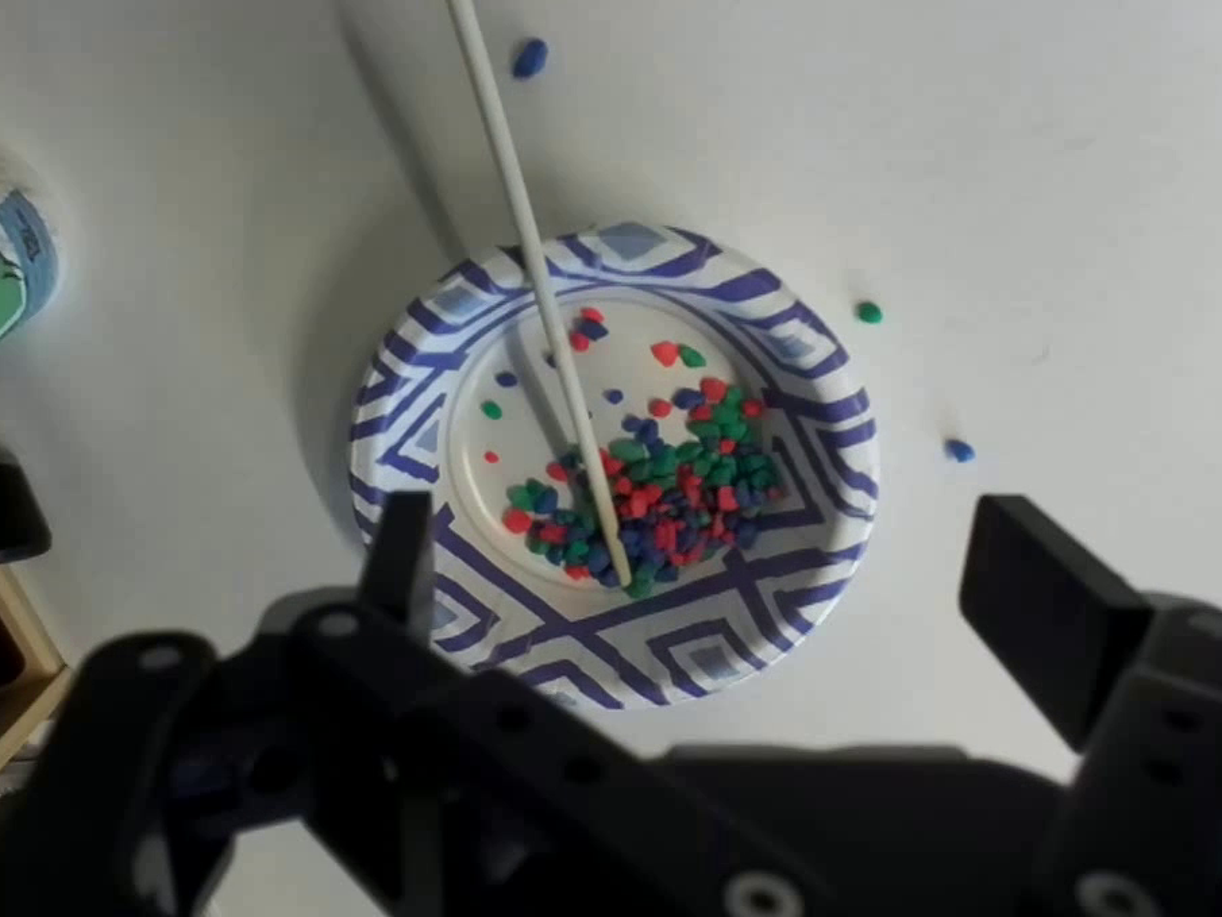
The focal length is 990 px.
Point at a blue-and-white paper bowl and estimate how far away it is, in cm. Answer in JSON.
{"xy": [806, 351], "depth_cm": 25.9}
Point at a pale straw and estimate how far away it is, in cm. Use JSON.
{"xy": [534, 262], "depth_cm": 25.4}
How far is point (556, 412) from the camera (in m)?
0.309
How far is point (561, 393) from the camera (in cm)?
30.7
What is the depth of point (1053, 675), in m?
0.134
